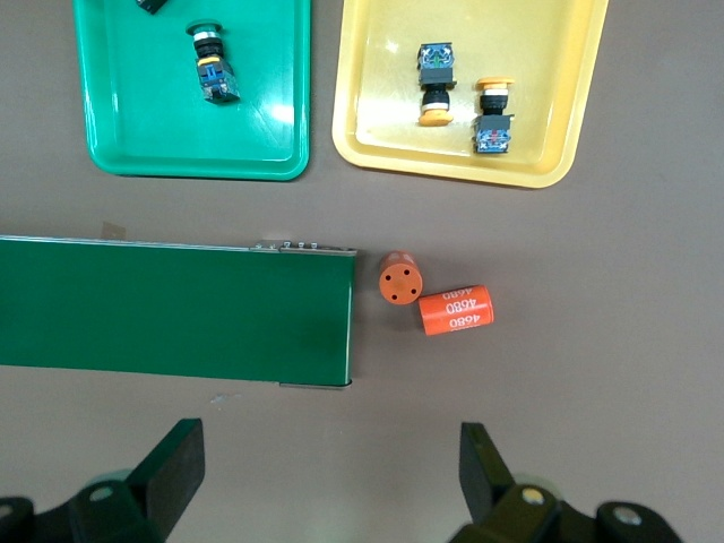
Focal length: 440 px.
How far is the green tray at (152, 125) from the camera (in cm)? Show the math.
True size ≈ 25.2 cm
Opposite edges: (82, 90), (308, 90)
Size in pixels = 308 - 82 = 226 px
Distance = focal length · true size / size in pixels = 440 · 25.2 / 226 = 49.1 cm
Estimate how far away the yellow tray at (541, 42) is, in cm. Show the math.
True size ≈ 26.5 cm
Opposite edges: (338, 72), (586, 95)
Size in pixels = √((586 - 338)² + (95 - 72)²) = 249 px
Distance = focal length · true size / size in pixels = 440 · 26.5 / 249 = 46.8 cm
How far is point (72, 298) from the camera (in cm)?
48.6
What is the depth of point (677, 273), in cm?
52.3
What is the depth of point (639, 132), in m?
0.489
